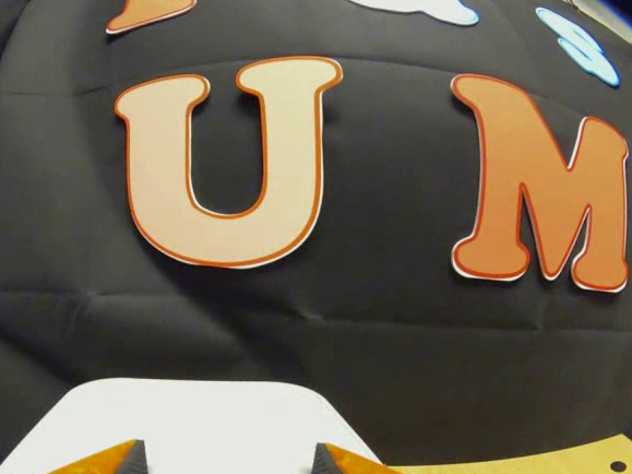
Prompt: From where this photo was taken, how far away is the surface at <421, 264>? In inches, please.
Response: 17.8 in

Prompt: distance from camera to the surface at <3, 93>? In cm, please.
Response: 42.3 cm

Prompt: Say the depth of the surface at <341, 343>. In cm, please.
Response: 46.5 cm

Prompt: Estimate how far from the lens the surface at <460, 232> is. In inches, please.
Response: 17.6 in

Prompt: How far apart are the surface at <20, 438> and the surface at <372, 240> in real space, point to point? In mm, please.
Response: 744 mm

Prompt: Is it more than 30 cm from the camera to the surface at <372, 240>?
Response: yes

